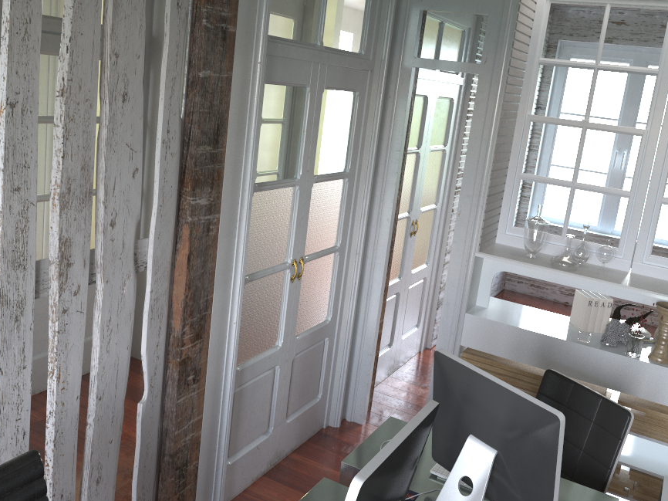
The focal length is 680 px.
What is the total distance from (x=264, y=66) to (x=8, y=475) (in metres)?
1.68

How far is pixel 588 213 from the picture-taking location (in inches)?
146

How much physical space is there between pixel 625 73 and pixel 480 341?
1601 mm

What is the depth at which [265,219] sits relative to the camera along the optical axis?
3.06 m

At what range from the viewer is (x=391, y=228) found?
3.92 metres

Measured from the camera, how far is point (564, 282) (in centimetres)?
367

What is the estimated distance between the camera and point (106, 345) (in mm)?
2334

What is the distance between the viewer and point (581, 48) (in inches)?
141

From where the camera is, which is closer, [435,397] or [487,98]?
[435,397]

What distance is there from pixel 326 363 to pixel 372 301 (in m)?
0.45

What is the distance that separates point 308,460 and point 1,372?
6.87ft

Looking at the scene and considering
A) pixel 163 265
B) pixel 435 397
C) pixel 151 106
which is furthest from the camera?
pixel 151 106

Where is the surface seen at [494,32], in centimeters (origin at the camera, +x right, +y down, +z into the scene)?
(82, -111, 343)

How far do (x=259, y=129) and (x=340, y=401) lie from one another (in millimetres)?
1899

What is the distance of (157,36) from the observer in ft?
13.7

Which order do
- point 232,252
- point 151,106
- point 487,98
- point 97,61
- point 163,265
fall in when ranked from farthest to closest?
point 151,106 → point 487,98 → point 232,252 → point 163,265 → point 97,61

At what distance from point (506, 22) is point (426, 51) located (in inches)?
18.3

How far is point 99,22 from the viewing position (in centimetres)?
199

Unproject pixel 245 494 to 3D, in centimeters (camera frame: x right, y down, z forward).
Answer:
(-43, 119, 339)

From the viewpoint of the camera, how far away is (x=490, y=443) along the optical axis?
206 cm

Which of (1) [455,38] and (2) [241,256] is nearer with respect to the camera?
(2) [241,256]

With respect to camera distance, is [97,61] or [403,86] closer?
[97,61]

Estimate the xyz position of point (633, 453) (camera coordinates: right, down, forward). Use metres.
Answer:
(1.56, 1.05, 3.60)
